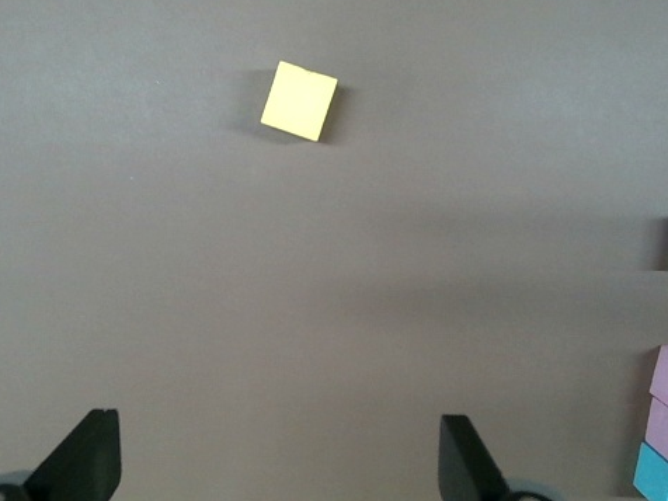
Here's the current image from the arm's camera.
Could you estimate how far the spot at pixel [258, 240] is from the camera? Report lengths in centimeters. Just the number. 61.0
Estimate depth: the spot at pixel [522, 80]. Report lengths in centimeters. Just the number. 59.3
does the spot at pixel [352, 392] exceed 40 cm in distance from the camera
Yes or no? Yes
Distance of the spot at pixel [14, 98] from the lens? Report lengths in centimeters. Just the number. 56.4
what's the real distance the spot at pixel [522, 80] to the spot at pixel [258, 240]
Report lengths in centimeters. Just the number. 33.8
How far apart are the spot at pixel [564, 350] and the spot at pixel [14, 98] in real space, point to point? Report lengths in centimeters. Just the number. 68.4
